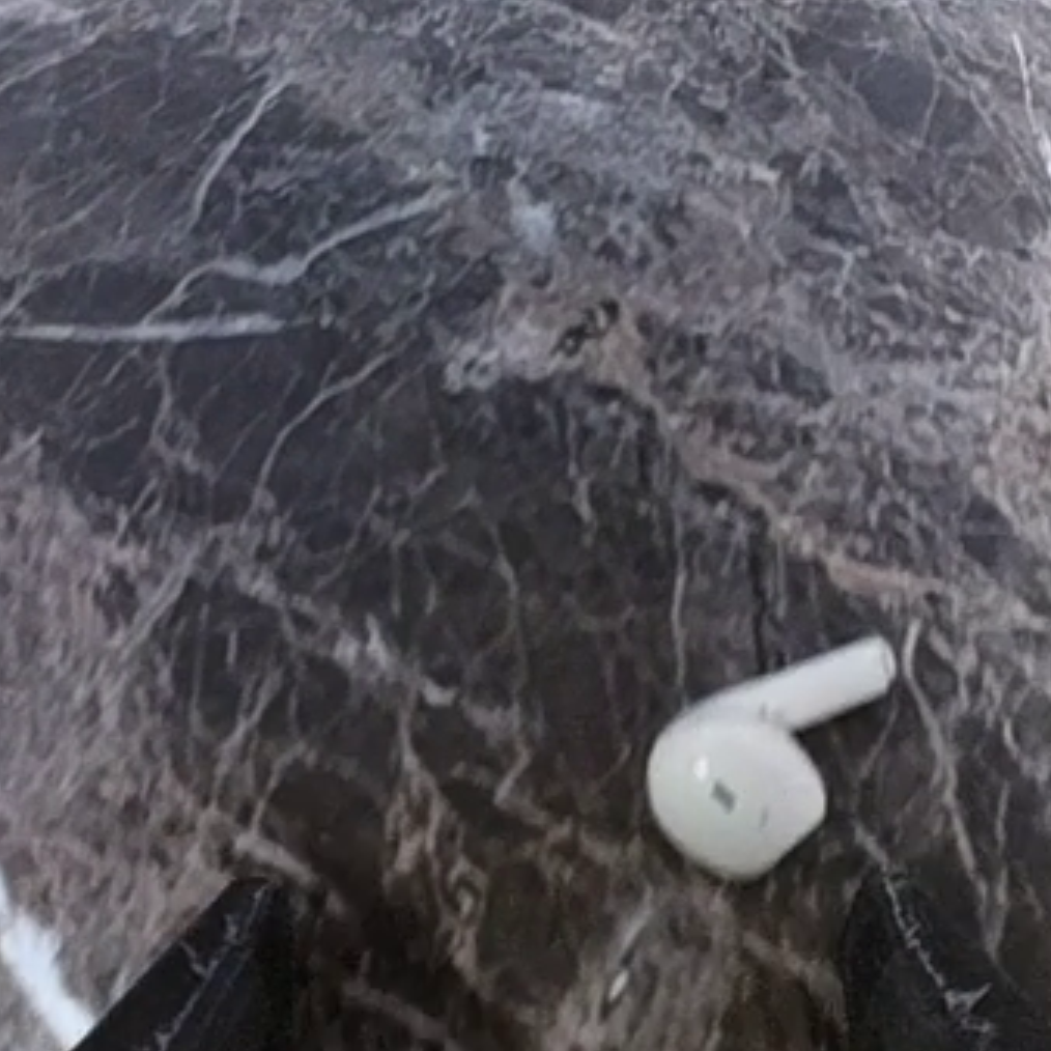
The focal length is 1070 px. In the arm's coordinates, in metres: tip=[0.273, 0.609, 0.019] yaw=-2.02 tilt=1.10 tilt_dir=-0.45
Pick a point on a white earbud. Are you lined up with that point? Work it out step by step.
White earbud: at (738, 794)
Where the gripper would land if lowered straight down: (570, 943)
Offset right in the image ~ 0.016 m
Offset up in the image ~ 0.012 m
Image right, in the arm's axes = (cos(yaw), sin(yaw)) = (cos(-2.02), sin(-2.02)) = (-0.434, -0.901)
Image up, in the arm's axes = (-sin(yaw), cos(yaw)) = (0.901, -0.434)
Move = offset right * image right + offset up * image up = 0.016 * (-0.434, -0.901) + 0.012 * (0.901, -0.434) = (0.004, -0.020) m
New position = tip + move = (0.273, 0.609) + (0.004, -0.020) = (0.277, 0.589) m
Distance to move = sqrt(0.004**2 + (-0.020)**2) = 0.02040 m
Lined up (within 0.02 m)? 0.02040 >= 0.02, so no
